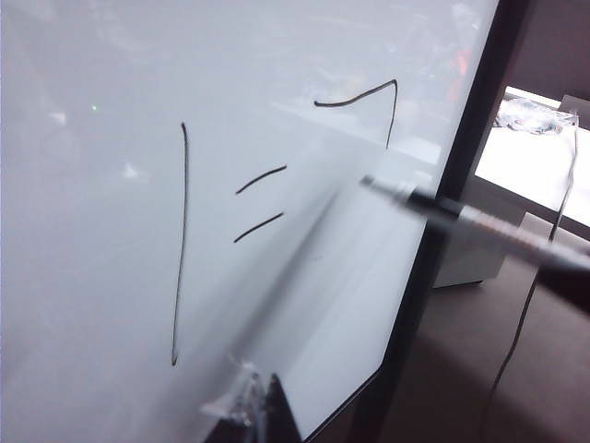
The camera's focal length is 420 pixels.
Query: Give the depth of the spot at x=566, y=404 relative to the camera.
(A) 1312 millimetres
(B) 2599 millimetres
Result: A
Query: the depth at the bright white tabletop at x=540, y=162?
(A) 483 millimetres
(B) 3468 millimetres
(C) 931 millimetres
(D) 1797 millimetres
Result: C
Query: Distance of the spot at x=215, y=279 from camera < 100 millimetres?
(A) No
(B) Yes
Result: A
